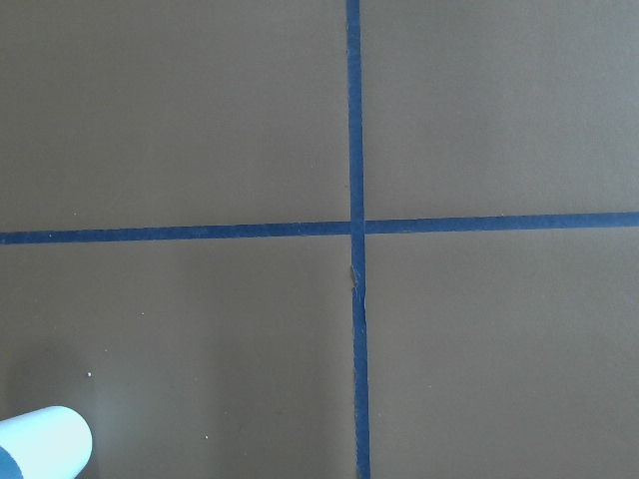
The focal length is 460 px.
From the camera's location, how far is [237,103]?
1.162 feet

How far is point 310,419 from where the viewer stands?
0.349 meters

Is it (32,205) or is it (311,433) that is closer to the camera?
(311,433)

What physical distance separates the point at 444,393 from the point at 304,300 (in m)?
0.124

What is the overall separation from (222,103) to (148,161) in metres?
0.074

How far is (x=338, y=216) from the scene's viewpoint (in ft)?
1.137

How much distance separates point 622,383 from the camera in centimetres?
32.6

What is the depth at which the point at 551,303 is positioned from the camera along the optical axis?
0.331 metres

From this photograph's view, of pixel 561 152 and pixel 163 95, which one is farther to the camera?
pixel 163 95

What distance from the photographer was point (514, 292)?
33.3 cm

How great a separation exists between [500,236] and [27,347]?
381mm

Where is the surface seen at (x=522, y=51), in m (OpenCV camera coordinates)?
(0.146, -0.135, 0.332)

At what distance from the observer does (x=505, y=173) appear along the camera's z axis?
13.14 inches

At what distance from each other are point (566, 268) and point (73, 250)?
37.5 centimetres

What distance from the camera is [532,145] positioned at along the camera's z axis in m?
0.332

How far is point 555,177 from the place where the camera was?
13.00 inches

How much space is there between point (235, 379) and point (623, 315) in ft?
0.941

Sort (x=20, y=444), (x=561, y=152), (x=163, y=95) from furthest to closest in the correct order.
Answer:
(x=163, y=95) > (x=561, y=152) > (x=20, y=444)

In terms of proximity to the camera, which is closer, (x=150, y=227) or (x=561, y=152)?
(x=561, y=152)

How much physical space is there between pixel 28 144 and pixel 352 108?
263mm

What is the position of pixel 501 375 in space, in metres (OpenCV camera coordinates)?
(0.131, 0.100, 0.334)

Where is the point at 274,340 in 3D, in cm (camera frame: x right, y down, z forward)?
(-3.6, 7.8, 35.1)

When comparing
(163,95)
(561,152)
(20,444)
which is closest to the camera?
(20,444)
